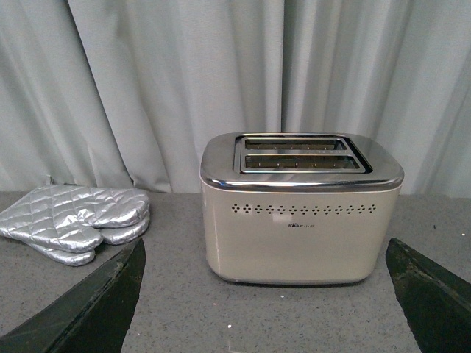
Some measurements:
What's the camera depth reading for the toaster?
It's 0.343 m away.
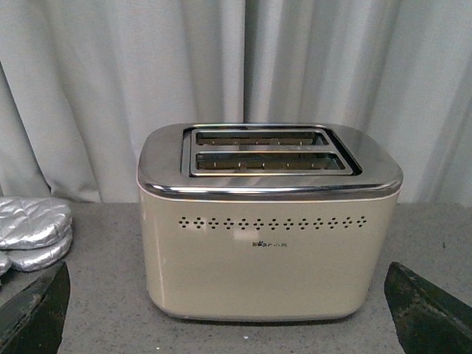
What's the camera depth reading for the toaster?
It's 0.343 m away.
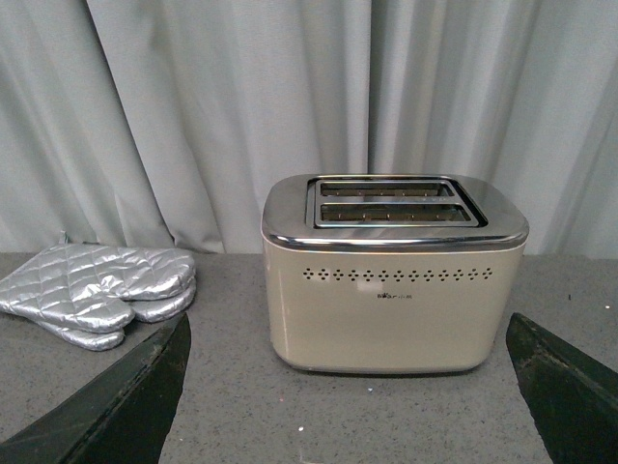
What's the camera depth reading for the toaster?
It's 0.340 m away.
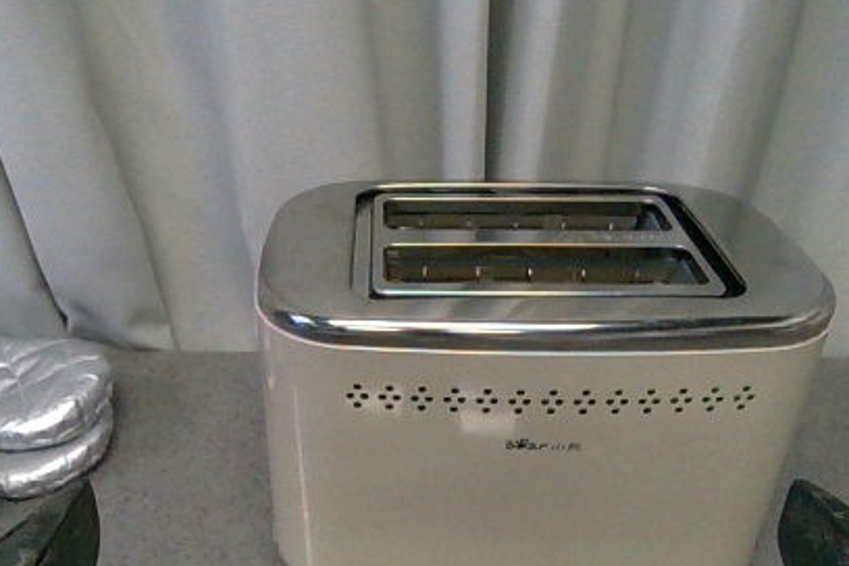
What's the camera depth reading for the toaster?
It's 0.347 m away.
